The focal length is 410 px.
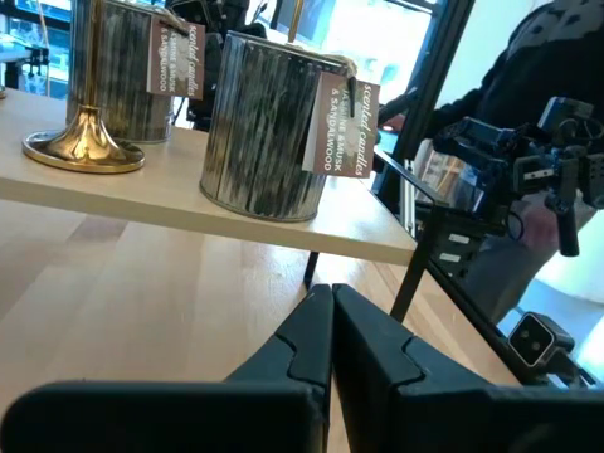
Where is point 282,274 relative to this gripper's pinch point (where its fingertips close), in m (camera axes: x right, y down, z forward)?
(-0.030, 0.037, 0.371)

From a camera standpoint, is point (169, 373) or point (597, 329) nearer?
point (169, 373)

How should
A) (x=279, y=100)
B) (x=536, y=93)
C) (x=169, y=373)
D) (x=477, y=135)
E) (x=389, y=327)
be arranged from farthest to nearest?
(x=477, y=135)
(x=536, y=93)
(x=169, y=373)
(x=279, y=100)
(x=389, y=327)

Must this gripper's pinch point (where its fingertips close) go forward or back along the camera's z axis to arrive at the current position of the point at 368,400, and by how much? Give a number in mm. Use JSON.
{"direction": "back", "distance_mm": 39}

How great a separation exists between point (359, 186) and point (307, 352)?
0.306 meters

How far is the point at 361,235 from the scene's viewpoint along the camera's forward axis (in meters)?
0.256

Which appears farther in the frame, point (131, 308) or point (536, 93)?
point (536, 93)

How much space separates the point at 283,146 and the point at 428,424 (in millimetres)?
183

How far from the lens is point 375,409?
2.61 inches

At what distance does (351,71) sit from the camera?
0.694 feet

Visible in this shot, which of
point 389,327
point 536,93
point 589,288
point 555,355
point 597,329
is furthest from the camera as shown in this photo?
point 589,288

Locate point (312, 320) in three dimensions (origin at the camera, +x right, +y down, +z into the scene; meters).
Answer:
(0.002, 0.019, 0.081)

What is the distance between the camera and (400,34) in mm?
3437

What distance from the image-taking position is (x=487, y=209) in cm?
88.9

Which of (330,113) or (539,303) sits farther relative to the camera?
(539,303)

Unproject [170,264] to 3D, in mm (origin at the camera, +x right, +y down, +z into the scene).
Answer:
(-142, 41, 433)

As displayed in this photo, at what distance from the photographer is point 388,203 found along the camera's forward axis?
2.681 feet

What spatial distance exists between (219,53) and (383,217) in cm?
35.5

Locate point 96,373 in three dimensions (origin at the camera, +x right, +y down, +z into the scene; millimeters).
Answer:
(-145, 104, 280)

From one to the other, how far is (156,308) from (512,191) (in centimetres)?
75.8

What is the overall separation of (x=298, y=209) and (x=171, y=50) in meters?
0.154

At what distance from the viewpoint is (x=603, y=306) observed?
3.300m

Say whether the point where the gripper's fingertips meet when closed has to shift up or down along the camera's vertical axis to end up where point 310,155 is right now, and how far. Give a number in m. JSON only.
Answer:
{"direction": "up", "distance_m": 0.057}

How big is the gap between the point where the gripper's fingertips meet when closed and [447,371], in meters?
0.050

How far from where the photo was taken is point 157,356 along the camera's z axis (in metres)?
0.311

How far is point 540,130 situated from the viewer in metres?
0.795

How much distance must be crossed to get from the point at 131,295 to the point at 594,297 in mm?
4062
